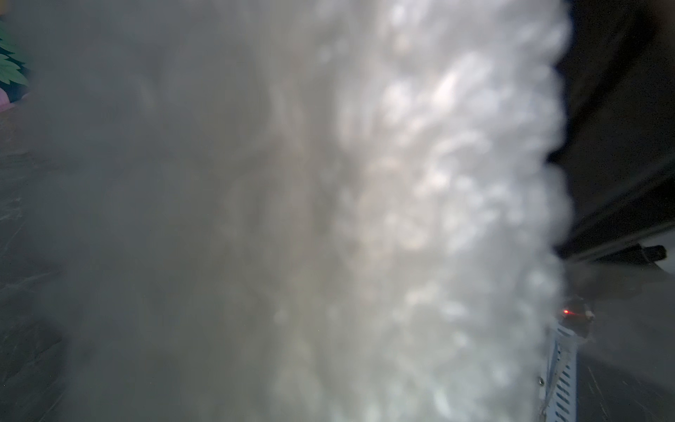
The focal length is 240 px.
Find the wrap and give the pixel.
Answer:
[437,183]

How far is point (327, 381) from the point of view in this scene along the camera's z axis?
0.228ft

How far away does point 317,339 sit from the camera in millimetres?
93

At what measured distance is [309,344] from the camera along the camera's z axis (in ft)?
0.305

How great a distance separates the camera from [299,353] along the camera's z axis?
93 mm
